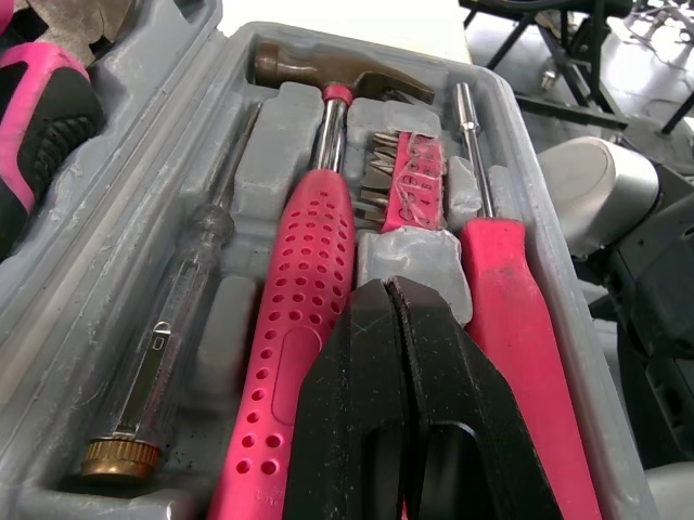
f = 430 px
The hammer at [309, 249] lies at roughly 0.109 m from the camera.
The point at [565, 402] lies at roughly 0.092 m from the camera.
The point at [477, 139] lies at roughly 0.181 m from the camera.
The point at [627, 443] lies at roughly 0.092 m from the camera.
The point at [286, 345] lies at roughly 0.093 m from the camera.
